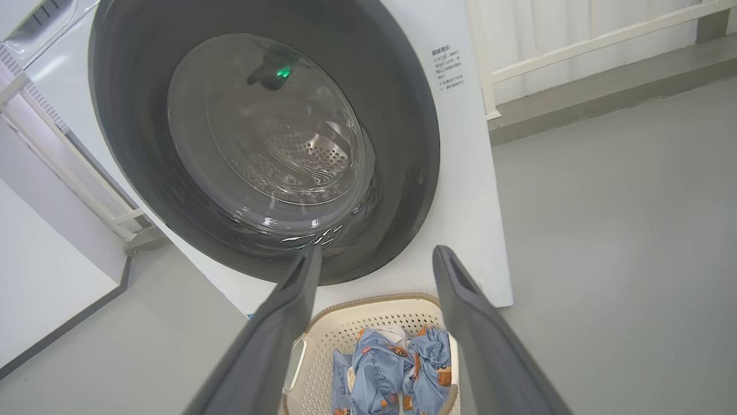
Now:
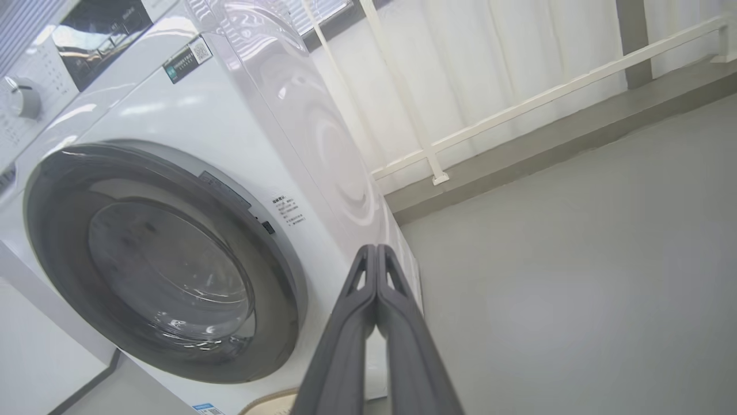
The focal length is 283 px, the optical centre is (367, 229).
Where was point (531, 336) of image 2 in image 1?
[618, 262]
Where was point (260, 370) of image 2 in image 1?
[356, 269]
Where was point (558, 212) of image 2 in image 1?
[628, 153]
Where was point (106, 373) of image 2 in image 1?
[115, 292]
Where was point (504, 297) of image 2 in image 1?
[579, 227]
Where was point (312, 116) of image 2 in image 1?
out of view
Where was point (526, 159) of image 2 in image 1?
[589, 101]
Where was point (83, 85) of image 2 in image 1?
out of view
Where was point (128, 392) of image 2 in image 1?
[146, 310]
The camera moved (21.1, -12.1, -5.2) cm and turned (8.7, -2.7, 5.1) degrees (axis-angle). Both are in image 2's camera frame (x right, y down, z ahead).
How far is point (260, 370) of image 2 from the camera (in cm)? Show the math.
Same point in image 1: (356, 269)
Lens distortion: small
Corrected for the turn = (356, 269) rotated by (-8.7, 2.7, -5.1) degrees = (375, 314)
Disparity in x = 375 − 260 = 115 px
Pixels from centre = 375 − 367 = 8 px
Depth = (focal length × move right − pixels from centre × move ahead) ÷ disparity = (283 × 21.1 − 8 × (-5.2)) ÷ 115 = (5971.3 − (-41.6)) ÷ 115 = 6012.9 ÷ 115 = 52.3 cm
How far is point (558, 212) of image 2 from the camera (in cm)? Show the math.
Same point in image 1: (628, 153)
Lens distortion: too large to triangulate
Depth ≈ 86.0 cm
